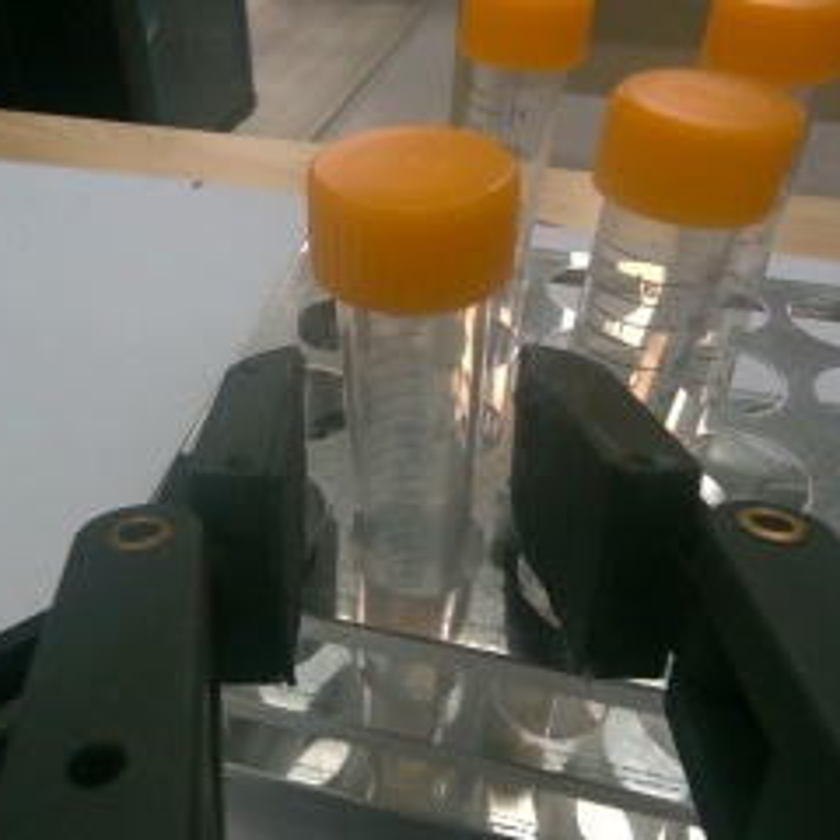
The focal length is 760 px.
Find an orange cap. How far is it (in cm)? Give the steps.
Position in the image: (411, 187)
Opposite edges: (309, 220), (516, 220)
Apparent size = 516 - 309 = 207 px
Actual size: about 1.9 cm
Distance = focal length * actual size / apparent size = 760 * 1.9 / 207 = 7.0 cm
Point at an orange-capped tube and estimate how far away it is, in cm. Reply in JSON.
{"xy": [782, 43], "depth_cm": 11.0}
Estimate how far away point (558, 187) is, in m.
0.383
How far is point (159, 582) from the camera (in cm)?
6.6
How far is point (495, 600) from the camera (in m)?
0.093
